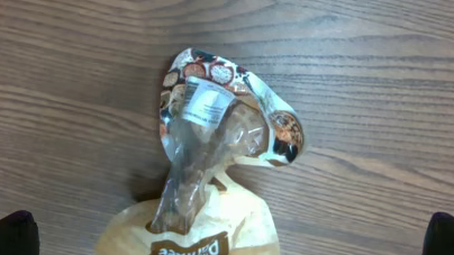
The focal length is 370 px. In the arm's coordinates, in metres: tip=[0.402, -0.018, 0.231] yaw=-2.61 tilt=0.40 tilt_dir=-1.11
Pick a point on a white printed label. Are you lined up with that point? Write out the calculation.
White printed label: at (207, 99)
Spot straight below the gripper: (216, 134)
Error right in the picture ~ -0.008 m
Error up in the picture ~ 0.027 m
Picture right, in the arm's axes = (cos(yaw), sin(yaw)) = (cos(-2.61), sin(-2.61)) = (-0.862, -0.507)
Picture up, in the arm's axes = (-sin(yaw), cos(yaw)) = (0.507, -0.862)
Move = error right * picture right + error up * picture up = -0.008 * (-0.862, -0.507) + 0.027 * (0.507, -0.862) = (0.021, -0.019) m
Goal = tip + move = (0.402, -0.018) + (0.021, -0.019) = (0.423, -0.037) m
Length of the move = sqrt(0.021**2 + (-0.019)**2) = 0.028 m
Lined up (within 0.02 m)? 0.028 >= 0.02, so no
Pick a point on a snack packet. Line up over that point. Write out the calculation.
Snack packet: at (187, 245)
Spot straight below the gripper: (216, 134)
Error right in the picture ~ -0.023 m
Error up in the picture ~ -0.090 m
Picture right, in the arm's axes = (cos(yaw), sin(yaw)) = (cos(-2.61), sin(-2.61)) = (-0.862, -0.507)
Picture up, in the arm's axes = (-sin(yaw), cos(yaw)) = (0.507, -0.862)
Move = error right * picture right + error up * picture up = -0.023 * (-0.862, -0.507) + (-0.090) * (0.507, -0.862) = (-0.026, 0.089) m
Goal = tip + move = (0.402, -0.018) + (-0.026, 0.089) = (0.376, 0.071) m
Length of the move = sqrt((-0.026)**2 + 0.089**2) = 0.093 m
Already lined up (within 0.02 m)? 0.093 >= 0.02, so no
